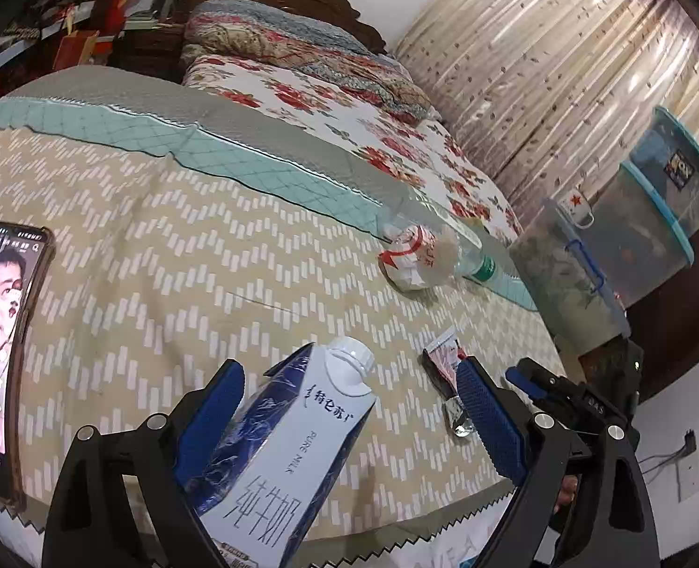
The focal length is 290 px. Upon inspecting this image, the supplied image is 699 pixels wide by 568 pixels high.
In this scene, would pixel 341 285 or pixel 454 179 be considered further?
pixel 454 179

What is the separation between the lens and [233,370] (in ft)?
0.331

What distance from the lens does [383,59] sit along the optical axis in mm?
1686

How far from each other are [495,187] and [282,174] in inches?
54.68

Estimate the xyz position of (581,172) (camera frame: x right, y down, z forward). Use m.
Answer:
(1.127, -0.549, 0.983)

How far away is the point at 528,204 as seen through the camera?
1262mm

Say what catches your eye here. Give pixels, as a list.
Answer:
- phone [9,338]

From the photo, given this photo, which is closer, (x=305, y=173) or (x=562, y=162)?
(x=305, y=173)

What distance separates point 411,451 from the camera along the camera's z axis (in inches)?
7.09

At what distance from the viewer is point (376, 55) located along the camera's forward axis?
1.804 m

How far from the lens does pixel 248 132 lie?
1.074 feet

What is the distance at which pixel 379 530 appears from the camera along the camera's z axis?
13.1 centimetres

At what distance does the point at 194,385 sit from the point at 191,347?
0.074ft

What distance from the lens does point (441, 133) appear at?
1.438 meters

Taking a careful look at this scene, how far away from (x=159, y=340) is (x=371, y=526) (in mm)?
168

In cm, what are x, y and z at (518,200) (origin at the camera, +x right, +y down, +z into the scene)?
(90.5, -45.3, 130.6)

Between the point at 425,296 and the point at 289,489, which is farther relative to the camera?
the point at 425,296

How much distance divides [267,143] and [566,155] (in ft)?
4.783
